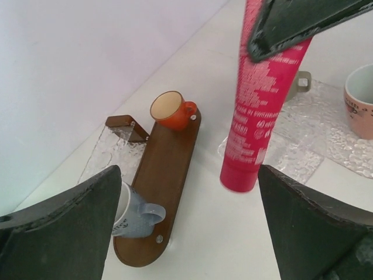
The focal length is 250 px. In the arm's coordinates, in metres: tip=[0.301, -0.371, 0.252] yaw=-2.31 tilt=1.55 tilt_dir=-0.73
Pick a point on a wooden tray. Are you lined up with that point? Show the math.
Wooden tray: at (169, 170)
Going straight down, the gripper lands at: (263, 260)
Gap right in the image: about -0.132 m
Gap up in the image: about 0.153 m
Image right, in the arm's axes = (cos(yaw), sin(yaw)) = (cos(-2.31), sin(-2.31)) = (-0.674, -0.739)
Image up, in the arm's axes = (-sin(yaw), cos(yaw)) = (0.739, -0.674)
Move = gap right * image right + gap up * image up = -0.132 * (-0.674, -0.739) + 0.153 * (0.739, -0.674) = (0.202, -0.006) m
New position = tip + move = (0.301, -0.371) + (0.202, -0.006) = (0.503, -0.377) m
Length of the move = sqrt(0.202^2 + (-0.006)^2) = 0.202 m
Lined up (within 0.02 m)? 0.202 >= 0.02, so no
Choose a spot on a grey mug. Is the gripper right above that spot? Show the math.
Grey mug: at (133, 211)
Going straight down, the gripper lands at: (263, 260)
Gap right in the image: about -0.139 m
Gap up in the image: about 0.050 m
Image right, in the arm's axes = (cos(yaw), sin(yaw)) = (cos(-2.31), sin(-2.31)) = (-0.674, -0.739)
Image up, in the arm's axes = (-sin(yaw), cos(yaw)) = (0.739, -0.674)
Move = gap right * image right + gap up * image up = -0.139 * (-0.674, -0.739) + 0.050 * (0.739, -0.674) = (0.131, 0.069) m
New position = tip + move = (0.301, -0.371) + (0.131, 0.069) = (0.432, -0.302) m
Length of the move = sqrt(0.131^2 + 0.069^2) = 0.148 m
Lined up (within 0.02 m)? 0.148 >= 0.02, so no
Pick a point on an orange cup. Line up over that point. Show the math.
Orange cup: at (169, 110)
Going straight down, the gripper lands at: (263, 260)
Gap right in the image: about -0.110 m
Gap up in the image: about 0.238 m
Image right, in the arm's axes = (cos(yaw), sin(yaw)) = (cos(-2.31), sin(-2.31)) = (-0.674, -0.739)
Image up, in the arm's axes = (-sin(yaw), cos(yaw)) = (0.739, -0.674)
Move = gap right * image right + gap up * image up = -0.110 * (-0.674, -0.739) + 0.238 * (0.739, -0.674) = (0.250, -0.079) m
New position = tip + move = (0.301, -0.371) + (0.250, -0.079) = (0.551, -0.450) m
Length of the move = sqrt(0.250^2 + (-0.079)^2) = 0.262 m
Lined up before moving (within 0.02 m)? 0.262 >= 0.02, so no
